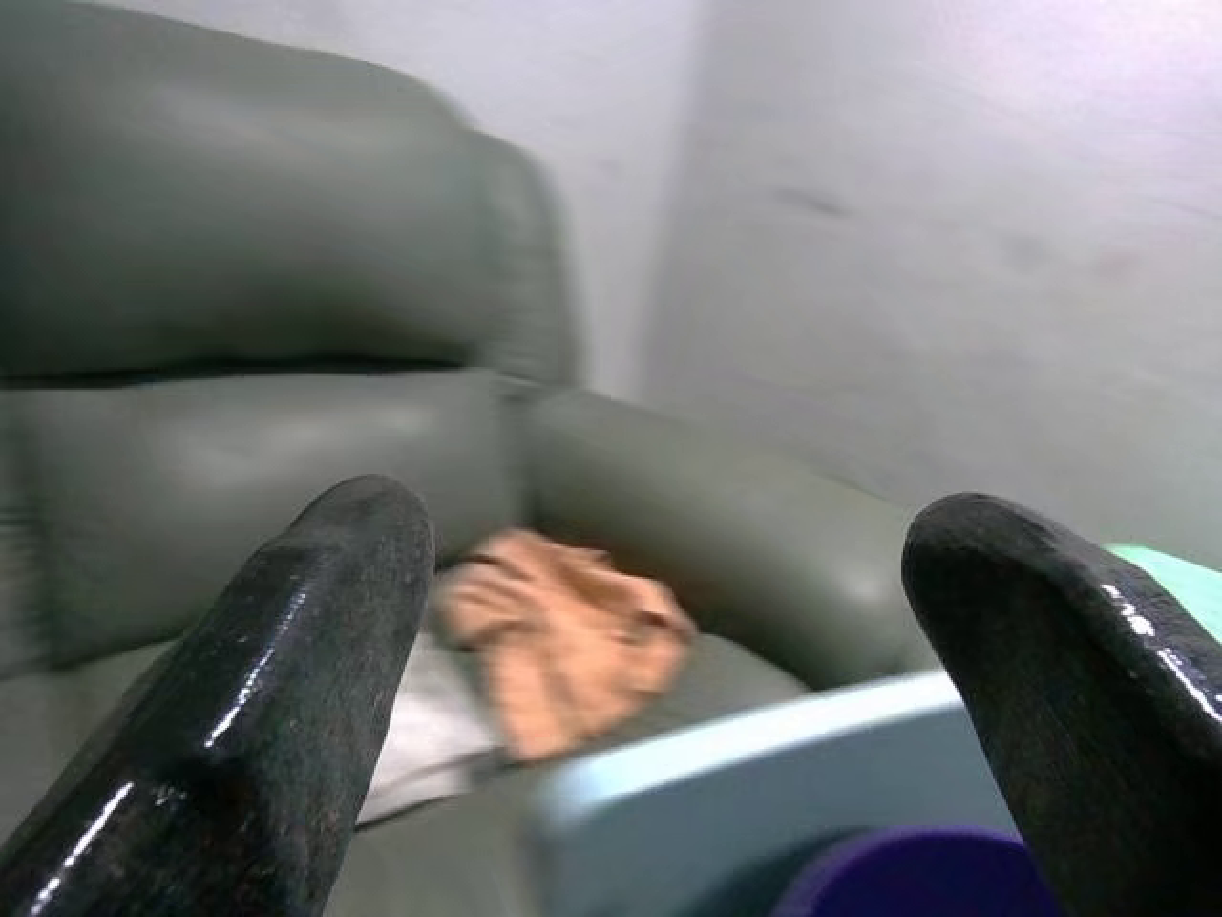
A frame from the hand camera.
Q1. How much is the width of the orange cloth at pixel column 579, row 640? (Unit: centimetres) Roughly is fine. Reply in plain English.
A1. The estimated width of the orange cloth at pixel column 579, row 640 is 19 cm.

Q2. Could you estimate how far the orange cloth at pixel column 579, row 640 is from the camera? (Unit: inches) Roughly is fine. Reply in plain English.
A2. Looking through the camera, the orange cloth at pixel column 579, row 640 is about 30 in away.

